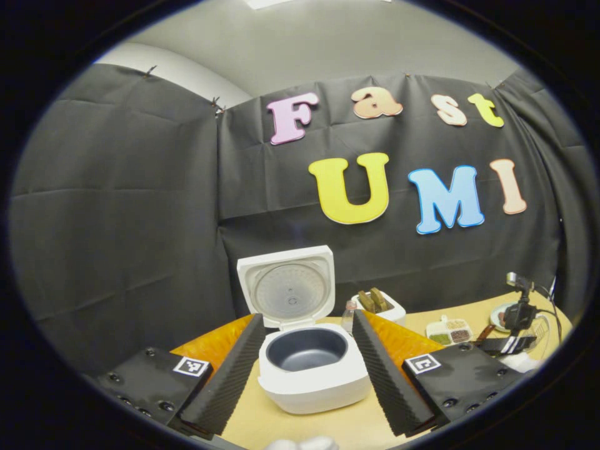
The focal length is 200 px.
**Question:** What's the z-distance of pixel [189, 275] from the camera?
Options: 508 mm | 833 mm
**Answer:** 833 mm

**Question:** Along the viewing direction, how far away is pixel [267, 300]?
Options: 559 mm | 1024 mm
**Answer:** 559 mm

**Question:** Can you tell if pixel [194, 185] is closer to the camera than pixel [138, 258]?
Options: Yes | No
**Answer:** No

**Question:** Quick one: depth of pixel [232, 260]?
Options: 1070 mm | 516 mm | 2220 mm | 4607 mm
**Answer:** 1070 mm

